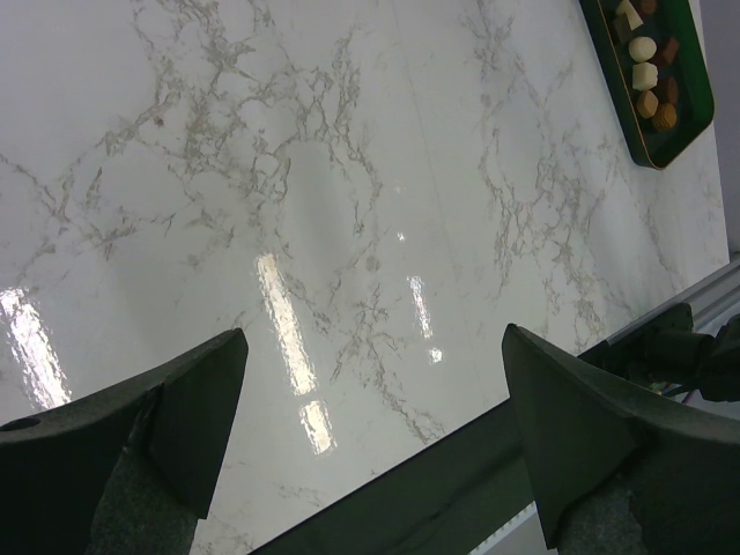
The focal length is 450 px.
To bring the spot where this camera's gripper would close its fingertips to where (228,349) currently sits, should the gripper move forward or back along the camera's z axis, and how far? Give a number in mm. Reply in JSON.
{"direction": "back", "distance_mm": 19}

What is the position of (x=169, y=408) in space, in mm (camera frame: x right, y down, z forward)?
(-43, 27, 94)

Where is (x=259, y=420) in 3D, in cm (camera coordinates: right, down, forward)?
(-8.3, 10.0, 31.9)

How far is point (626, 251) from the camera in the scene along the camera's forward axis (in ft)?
1.760

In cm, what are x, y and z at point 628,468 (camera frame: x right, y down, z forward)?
(4.2, 3.2, 7.5)

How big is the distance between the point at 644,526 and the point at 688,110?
68.5 cm

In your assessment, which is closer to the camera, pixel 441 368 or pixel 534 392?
pixel 534 392

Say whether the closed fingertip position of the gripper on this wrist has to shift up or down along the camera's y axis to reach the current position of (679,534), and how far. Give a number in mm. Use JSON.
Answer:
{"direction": "down", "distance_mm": 19}

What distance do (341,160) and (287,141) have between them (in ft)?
0.144

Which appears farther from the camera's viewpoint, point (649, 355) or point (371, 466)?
point (649, 355)

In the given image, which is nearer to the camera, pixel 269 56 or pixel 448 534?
pixel 269 56

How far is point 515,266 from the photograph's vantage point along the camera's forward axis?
0.443 meters

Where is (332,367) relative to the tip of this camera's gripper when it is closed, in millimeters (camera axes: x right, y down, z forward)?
(-32, 49, 197)

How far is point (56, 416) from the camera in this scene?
78 millimetres

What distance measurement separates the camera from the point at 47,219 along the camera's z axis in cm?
25.4

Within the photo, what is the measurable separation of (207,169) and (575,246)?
0.379 meters

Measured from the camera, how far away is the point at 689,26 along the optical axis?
1.826 ft

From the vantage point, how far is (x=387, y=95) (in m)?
0.365

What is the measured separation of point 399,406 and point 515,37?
1.194 feet

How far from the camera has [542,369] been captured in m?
0.113

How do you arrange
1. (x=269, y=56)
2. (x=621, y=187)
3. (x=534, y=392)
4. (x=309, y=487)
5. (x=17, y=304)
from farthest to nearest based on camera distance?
(x=621, y=187) → (x=309, y=487) → (x=269, y=56) → (x=17, y=304) → (x=534, y=392)

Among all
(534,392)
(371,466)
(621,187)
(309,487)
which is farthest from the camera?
(621,187)

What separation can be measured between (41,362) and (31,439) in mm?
244

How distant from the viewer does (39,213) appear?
253mm

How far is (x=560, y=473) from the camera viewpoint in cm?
10.3

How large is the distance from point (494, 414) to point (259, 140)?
31.9cm

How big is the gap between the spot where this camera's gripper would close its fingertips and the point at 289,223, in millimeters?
197
